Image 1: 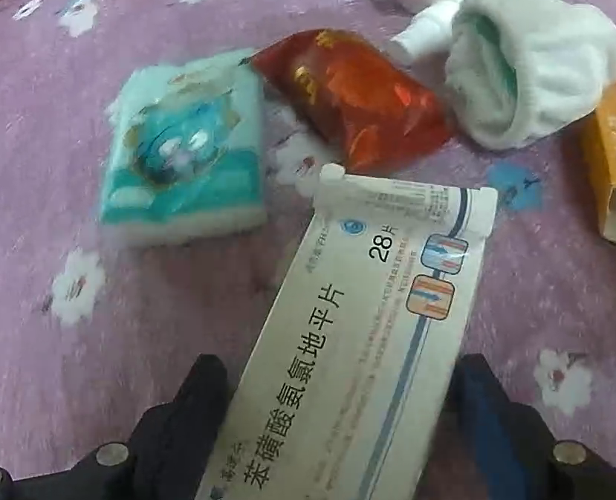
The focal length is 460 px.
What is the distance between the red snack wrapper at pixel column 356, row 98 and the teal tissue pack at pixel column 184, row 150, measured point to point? 5.8 cm
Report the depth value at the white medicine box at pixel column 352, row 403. 11.0 cm
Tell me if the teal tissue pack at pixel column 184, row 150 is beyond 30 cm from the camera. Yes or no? No
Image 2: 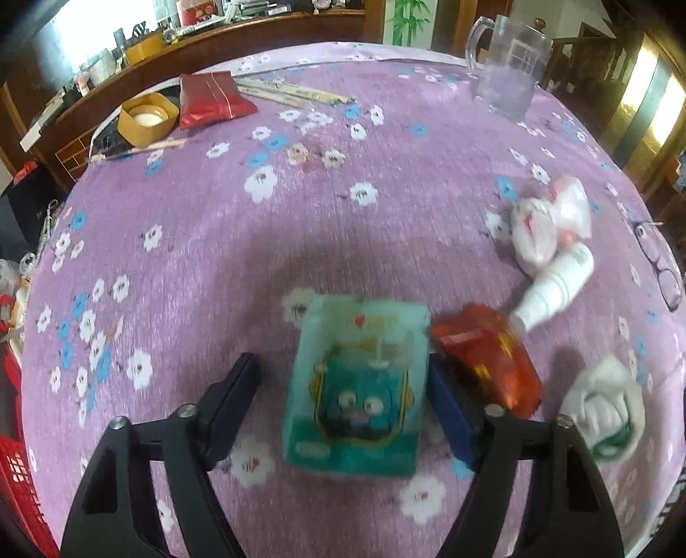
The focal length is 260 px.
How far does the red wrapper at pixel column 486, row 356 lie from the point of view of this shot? 9.1 cm
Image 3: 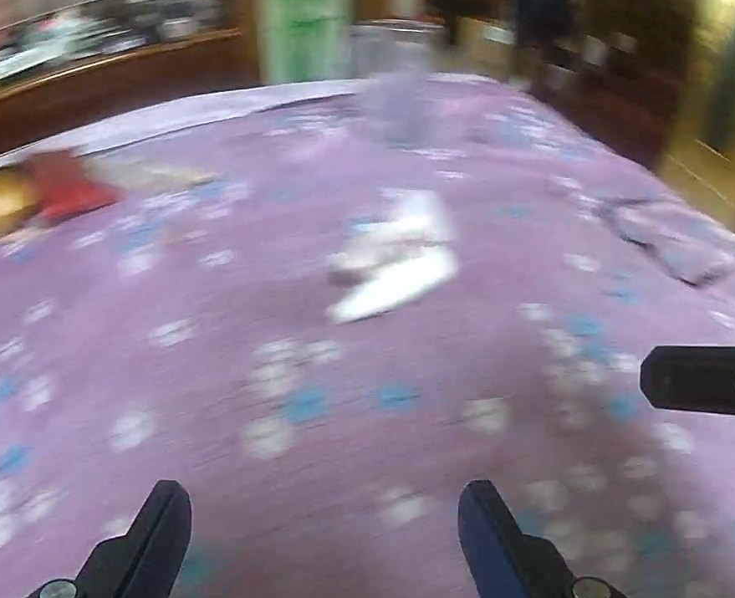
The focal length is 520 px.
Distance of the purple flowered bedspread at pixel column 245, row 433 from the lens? 28.0 cm
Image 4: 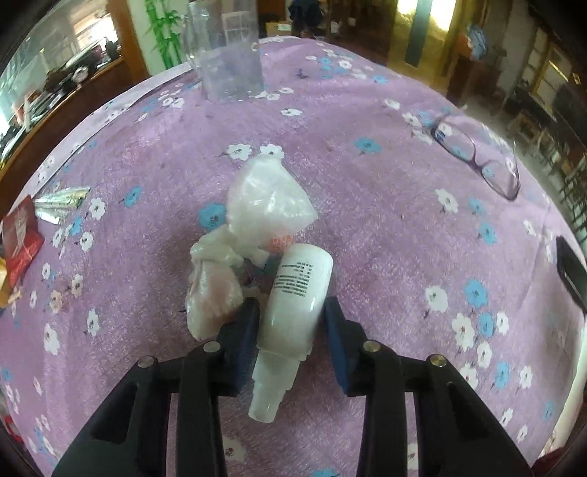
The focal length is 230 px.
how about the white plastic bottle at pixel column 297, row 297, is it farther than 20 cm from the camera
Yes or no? No
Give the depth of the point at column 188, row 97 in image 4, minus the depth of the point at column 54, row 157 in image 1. 7.5 cm
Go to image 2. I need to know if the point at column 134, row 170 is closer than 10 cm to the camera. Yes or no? No
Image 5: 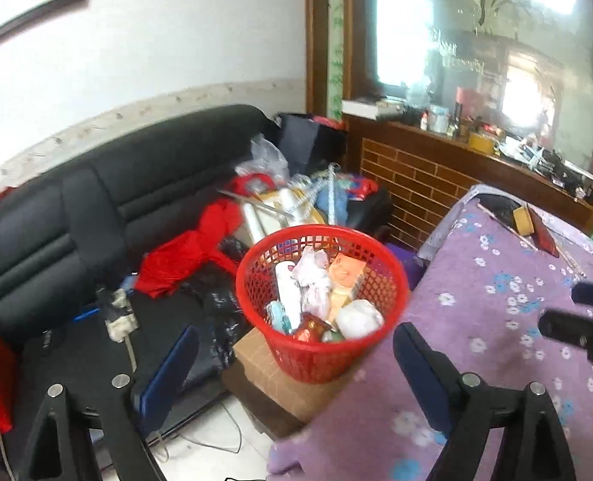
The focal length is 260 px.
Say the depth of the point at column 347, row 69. 105.9 cm
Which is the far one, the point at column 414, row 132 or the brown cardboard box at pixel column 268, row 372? The point at column 414, row 132
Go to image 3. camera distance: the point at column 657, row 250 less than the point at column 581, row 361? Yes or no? No
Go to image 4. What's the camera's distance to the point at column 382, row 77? 27.0 cm
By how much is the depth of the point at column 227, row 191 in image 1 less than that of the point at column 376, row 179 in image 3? 39.3 cm
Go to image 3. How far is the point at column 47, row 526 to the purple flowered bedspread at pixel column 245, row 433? 12.8 cm
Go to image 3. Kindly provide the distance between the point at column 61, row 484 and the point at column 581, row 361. 34.4 cm
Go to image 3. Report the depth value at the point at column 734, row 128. 155.5 cm
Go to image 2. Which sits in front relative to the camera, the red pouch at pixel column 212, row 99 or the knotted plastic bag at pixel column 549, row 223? The knotted plastic bag
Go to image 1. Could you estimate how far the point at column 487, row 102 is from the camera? 13.9 cm
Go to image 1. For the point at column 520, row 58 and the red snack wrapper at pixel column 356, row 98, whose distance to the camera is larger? The red snack wrapper at pixel column 356, row 98
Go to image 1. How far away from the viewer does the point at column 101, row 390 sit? 12.8 cm
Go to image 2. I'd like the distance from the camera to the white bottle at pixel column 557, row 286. 12.0 cm
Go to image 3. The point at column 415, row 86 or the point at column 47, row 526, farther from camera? The point at column 415, row 86
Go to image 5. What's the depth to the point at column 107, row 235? 76.8 cm
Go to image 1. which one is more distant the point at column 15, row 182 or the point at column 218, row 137 The point at column 15, row 182
